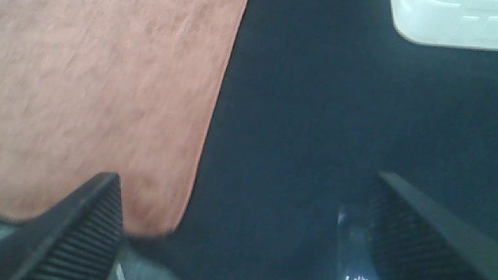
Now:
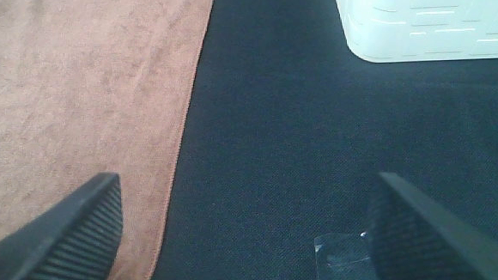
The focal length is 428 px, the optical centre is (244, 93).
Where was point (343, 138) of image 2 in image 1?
[379, 115]
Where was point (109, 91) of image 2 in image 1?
[152, 40]
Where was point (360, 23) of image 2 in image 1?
[411, 1]
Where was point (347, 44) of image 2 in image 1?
[393, 21]
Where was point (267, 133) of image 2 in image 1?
[303, 100]
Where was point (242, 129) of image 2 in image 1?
[278, 93]
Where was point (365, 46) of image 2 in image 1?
[413, 26]
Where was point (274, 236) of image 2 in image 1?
[300, 199]
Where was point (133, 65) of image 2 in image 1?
[177, 18]
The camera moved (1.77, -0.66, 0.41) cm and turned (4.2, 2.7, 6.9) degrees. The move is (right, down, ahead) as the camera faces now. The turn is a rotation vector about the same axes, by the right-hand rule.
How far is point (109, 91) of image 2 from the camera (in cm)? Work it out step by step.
Same point in image 1: (152, 40)
Lens distortion: small
Corrected for the turn = (152, 40) rotated by (-4.2, -2.7, -6.9) degrees = (127, 84)
Parallax in x = 127 - 109 = 18 px
Pixels from centre = 127 - 244 = -117 px
Depth = (focal length * move right - pixels from centre * move ahead) / parallax = (428 * 1.77 - (-117) * 0.41) / 18 = (757.56 - (-47.97)) / 18 = 805.53 / 18 = 44.8 cm
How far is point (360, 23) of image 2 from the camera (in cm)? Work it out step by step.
Same point in image 1: (411, 1)
Lens distortion: small
Corrected for the turn = (411, 1) rotated by (-4.2, -2.7, -6.9) degrees = (376, 17)
Parallax in x = 376 - 360 = 16 px
Pixels from centre = 376 - 244 = 132 px
Depth = (focal length * move right - pixels from centre * move ahead) / parallax = (428 * 1.77 - 132 * 0.41) / 16 = (757.56 - 54.12) / 16 = 703.44 / 16 = 44.0 cm
